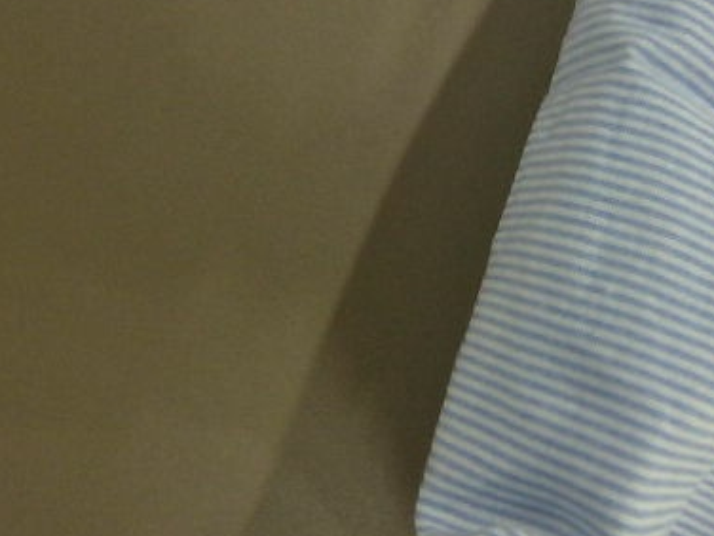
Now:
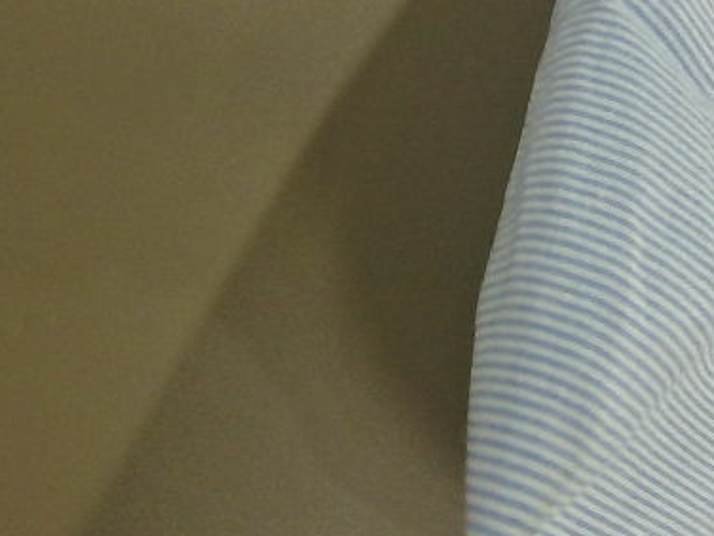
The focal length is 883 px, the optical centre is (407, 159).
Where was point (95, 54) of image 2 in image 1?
[40, 51]
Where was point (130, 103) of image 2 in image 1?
[84, 112]
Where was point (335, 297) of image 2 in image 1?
[341, 344]
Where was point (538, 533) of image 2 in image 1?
out of view
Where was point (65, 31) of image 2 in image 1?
[2, 23]
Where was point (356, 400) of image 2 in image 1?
[368, 468]
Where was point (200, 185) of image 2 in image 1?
[174, 211]
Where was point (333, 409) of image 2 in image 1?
[340, 480]
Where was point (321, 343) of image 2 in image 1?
[326, 400]
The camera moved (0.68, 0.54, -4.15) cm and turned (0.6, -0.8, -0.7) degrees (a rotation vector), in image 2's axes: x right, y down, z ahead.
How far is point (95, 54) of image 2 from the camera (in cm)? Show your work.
Match in image 1: (40, 51)
Lens distortion: small
Corrected for the turn = (40, 51) rotated by (-0.6, 0.8, 0.7) degrees = (56, 57)
Shift in x = 56 − 95 = -39 px
Pixels from centre = 56 − 407 = -351 px
Depth = (focal length × move right − pixels from centre × move ahead) / shift = (883 × 0.68 − (-351) × (-4.15)) / (-39) = (600.44 − 1456.65) / (-39) = -856.21 / (-39) = 22.0 cm
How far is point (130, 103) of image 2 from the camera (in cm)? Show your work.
Match in image 1: (84, 112)
Lens distortion: small
Corrected for the turn = (84, 112) rotated by (-0.6, 0.8, 0.7) degrees = (99, 118)
Shift in x = 99 − 130 = -31 px
Pixels from centre = 99 − 407 = -308 px
Depth = (focal length × move right − pixels from centre × move ahead) / shift = (883 × 0.68 − (-308) × (-4.15)) / (-31) = (600.44 − 1278.2) / (-31) = -677.76 / (-31) = 21.9 cm
